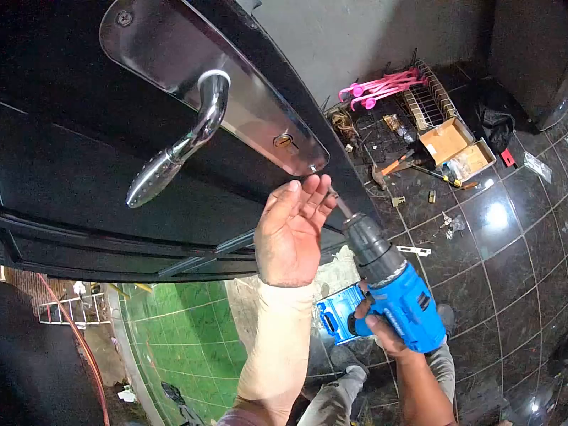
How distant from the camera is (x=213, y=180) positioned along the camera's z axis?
33.0cm

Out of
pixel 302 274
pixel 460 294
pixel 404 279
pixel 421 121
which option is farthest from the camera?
pixel 421 121

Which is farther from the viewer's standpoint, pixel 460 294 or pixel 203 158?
pixel 460 294

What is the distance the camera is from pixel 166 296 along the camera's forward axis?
165.6 cm

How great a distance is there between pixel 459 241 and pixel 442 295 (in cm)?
26.6

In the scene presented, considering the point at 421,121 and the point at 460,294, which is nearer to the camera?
the point at 460,294

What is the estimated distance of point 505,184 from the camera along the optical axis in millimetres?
683

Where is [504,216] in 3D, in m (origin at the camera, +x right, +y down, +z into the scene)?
(1.120, 0.012, 0.682)

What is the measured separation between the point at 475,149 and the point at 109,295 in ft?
12.488

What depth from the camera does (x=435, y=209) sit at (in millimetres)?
859

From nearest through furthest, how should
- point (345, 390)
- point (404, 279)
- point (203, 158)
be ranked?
point (404, 279) → point (203, 158) → point (345, 390)

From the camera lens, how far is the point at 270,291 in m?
0.228

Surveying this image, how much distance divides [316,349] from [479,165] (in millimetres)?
1339

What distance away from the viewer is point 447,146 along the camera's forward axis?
826mm

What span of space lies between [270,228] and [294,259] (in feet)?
0.140

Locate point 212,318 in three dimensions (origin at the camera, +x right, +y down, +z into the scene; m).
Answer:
(-0.531, 0.753, 1.398)

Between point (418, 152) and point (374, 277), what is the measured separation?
1.005 m

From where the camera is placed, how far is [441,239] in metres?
0.819

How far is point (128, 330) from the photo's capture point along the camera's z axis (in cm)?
201.4

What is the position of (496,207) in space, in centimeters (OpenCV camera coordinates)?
(104.5, -3.0, 70.0)

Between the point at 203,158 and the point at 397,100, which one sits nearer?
the point at 203,158

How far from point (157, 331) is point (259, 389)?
7.214ft

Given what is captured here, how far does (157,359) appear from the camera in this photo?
1675 mm
